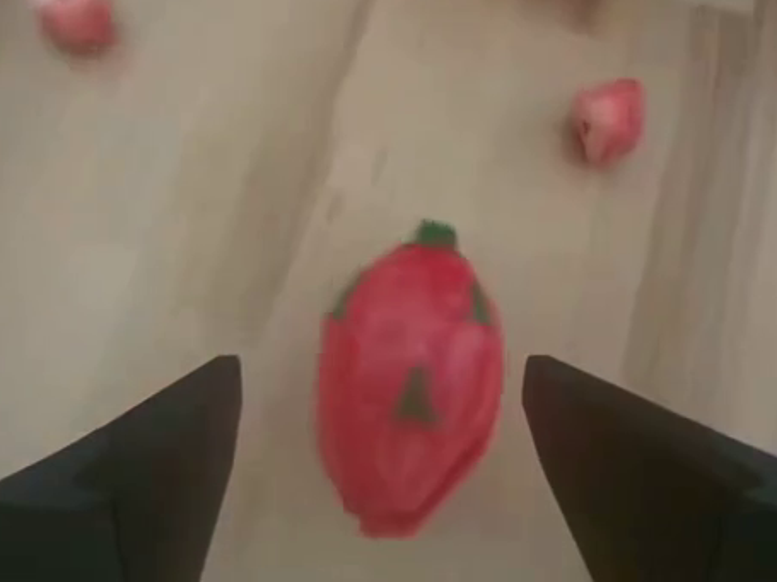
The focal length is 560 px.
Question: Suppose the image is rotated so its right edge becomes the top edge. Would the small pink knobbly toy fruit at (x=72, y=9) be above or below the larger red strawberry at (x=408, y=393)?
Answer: below

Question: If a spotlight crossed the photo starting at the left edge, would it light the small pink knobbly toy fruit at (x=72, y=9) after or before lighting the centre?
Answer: before

